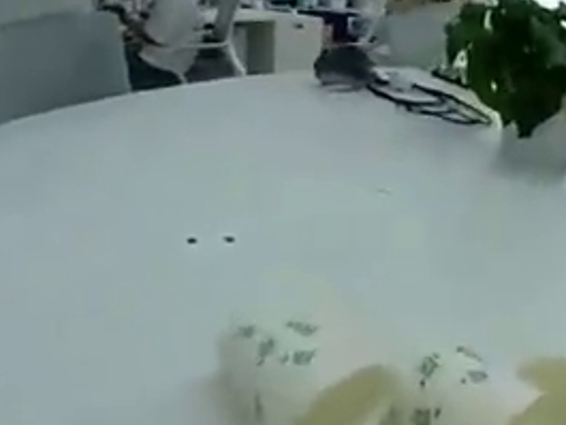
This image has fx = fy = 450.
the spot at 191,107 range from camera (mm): 795
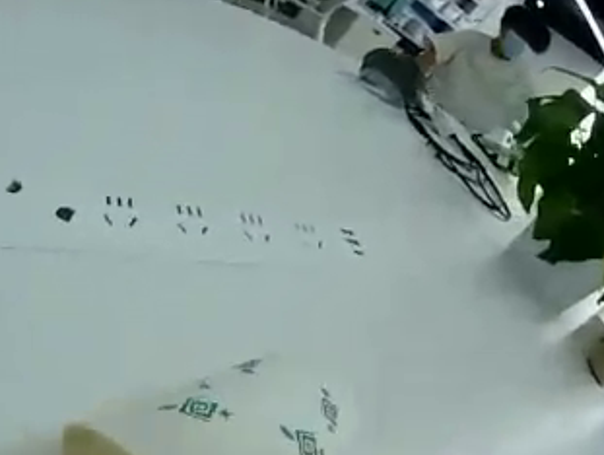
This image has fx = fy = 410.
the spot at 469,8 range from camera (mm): 4871
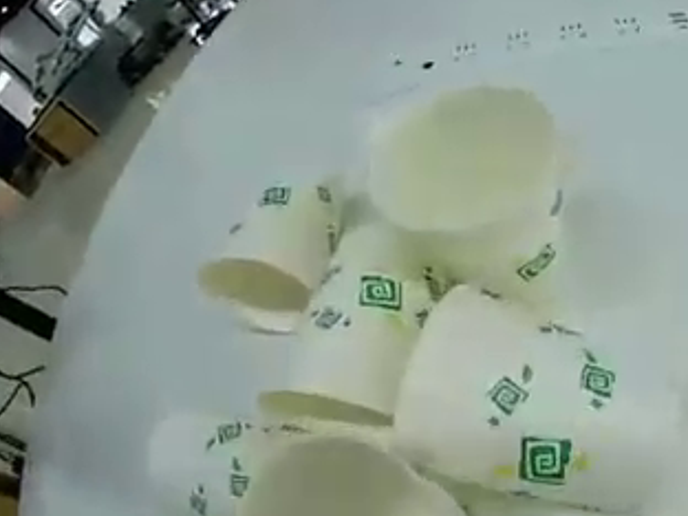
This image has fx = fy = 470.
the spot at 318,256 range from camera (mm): 228
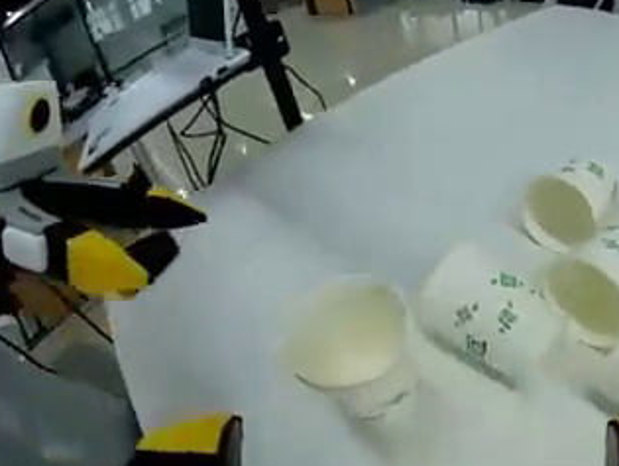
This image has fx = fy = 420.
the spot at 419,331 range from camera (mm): 294
